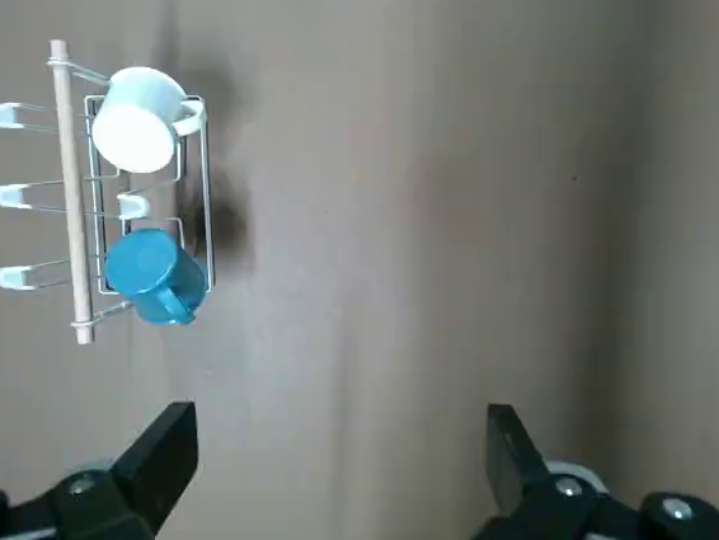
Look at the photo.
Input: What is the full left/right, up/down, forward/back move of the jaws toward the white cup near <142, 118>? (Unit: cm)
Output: 18.4 to the left, 12.8 up and 26.4 forward
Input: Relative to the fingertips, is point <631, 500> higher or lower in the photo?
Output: lower
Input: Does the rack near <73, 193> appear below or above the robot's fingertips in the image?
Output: above
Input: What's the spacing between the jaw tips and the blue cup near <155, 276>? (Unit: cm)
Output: 32.3
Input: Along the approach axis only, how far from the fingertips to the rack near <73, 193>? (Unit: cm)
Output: 25.3
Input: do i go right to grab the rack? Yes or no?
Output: no
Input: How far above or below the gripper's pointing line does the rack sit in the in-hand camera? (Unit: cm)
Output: 6.7 up
